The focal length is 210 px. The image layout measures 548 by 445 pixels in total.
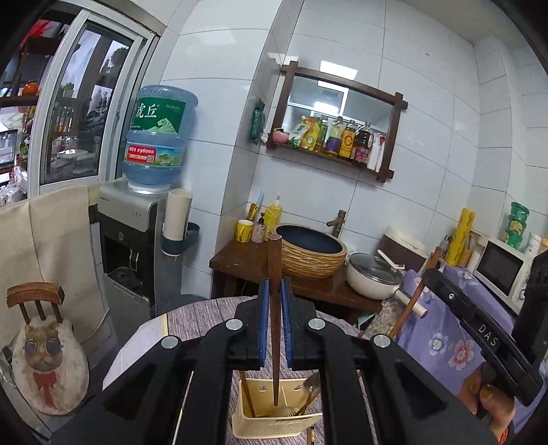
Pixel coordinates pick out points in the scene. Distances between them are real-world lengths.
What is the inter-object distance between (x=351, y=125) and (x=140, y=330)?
1.25 m

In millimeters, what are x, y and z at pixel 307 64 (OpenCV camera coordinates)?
(197, -998, 962)

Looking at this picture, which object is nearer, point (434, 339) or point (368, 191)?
point (434, 339)

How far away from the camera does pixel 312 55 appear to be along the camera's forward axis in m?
0.94

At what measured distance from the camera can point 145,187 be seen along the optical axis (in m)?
0.67

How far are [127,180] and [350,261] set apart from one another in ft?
3.47

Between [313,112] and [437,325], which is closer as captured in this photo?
[437,325]

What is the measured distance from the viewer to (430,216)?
3.565 ft

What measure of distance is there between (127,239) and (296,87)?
116.5 centimetres

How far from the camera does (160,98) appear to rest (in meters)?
0.53

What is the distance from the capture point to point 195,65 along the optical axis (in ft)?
2.27

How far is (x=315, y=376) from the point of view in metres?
0.26

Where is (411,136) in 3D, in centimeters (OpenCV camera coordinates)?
(83.1, -56.7, 98.0)

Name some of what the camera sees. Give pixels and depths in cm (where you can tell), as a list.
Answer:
- chopstick [275, 274]: 11.1 cm
- basket [274, 413]

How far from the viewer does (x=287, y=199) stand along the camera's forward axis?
1208 millimetres

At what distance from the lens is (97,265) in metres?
0.70

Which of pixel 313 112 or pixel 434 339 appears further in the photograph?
pixel 313 112

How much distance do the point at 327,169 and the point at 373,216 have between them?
0.39 meters
